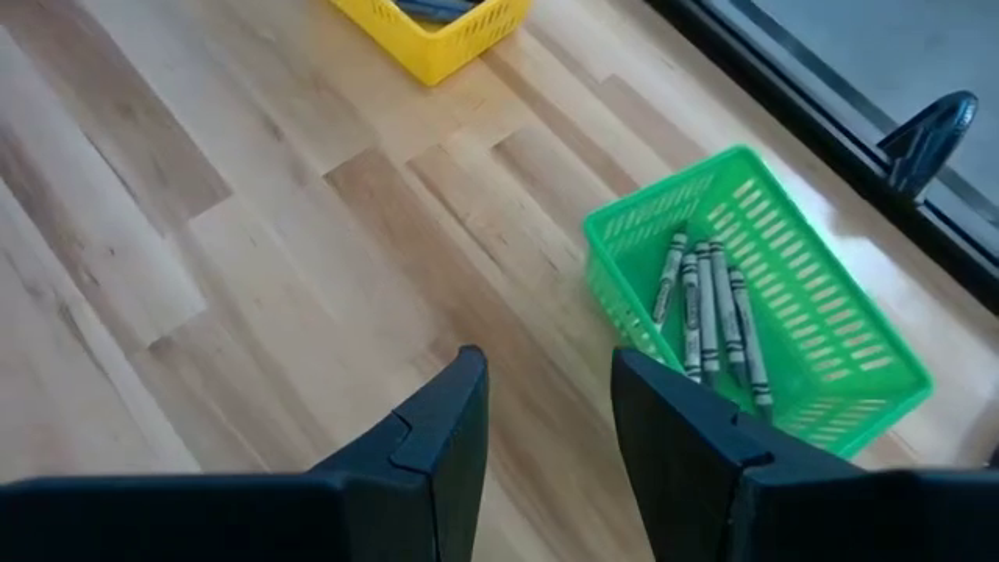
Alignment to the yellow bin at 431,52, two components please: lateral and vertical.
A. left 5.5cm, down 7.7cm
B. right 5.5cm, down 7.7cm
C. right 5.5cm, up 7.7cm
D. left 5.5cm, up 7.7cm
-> D
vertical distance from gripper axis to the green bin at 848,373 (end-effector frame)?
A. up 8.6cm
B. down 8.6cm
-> B
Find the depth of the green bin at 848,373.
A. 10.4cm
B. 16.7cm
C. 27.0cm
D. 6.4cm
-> C
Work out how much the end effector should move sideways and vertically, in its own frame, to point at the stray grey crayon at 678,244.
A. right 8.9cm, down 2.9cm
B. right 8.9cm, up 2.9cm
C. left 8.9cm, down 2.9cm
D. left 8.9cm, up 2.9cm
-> A
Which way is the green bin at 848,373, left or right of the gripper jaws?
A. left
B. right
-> B
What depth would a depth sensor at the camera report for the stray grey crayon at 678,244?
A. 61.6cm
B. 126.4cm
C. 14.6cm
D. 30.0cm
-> D
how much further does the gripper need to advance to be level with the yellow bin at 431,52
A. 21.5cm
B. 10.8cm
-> A
